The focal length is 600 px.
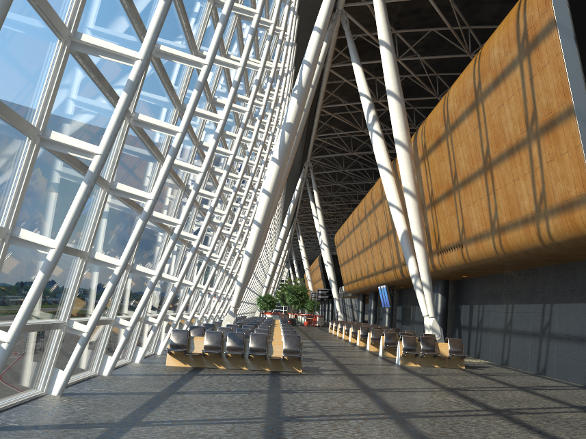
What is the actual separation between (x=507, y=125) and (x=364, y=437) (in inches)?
372

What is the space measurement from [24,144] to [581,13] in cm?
1232

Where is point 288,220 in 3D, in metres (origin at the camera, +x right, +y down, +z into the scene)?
(-0.43, 0.16, 53.87)

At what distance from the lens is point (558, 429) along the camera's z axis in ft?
26.6

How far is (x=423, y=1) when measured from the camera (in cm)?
3237

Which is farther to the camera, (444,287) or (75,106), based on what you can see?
(444,287)

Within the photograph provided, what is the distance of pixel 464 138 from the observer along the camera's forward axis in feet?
55.5

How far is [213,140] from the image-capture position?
1222 cm

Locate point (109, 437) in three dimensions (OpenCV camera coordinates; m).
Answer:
(-1.99, 2.35, 6.22)

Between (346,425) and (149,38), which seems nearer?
(149,38)

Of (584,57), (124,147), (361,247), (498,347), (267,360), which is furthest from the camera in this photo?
(361,247)

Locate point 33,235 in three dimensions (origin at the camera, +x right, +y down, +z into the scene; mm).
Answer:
(-2815, 170, 6526)

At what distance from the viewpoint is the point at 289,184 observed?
203 feet

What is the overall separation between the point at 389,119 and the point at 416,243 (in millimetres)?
31408

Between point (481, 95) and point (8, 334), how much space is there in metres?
12.6

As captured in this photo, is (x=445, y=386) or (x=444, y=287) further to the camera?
(x=444, y=287)

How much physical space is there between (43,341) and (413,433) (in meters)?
5.33

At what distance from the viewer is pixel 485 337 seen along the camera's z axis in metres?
21.2

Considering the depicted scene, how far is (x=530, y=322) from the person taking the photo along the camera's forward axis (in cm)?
1760

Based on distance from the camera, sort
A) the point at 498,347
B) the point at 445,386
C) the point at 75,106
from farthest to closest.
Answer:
the point at 498,347
the point at 445,386
the point at 75,106

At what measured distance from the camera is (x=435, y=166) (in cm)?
1996

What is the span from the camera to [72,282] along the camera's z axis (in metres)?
9.02

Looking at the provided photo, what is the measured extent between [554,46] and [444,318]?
15.4 metres
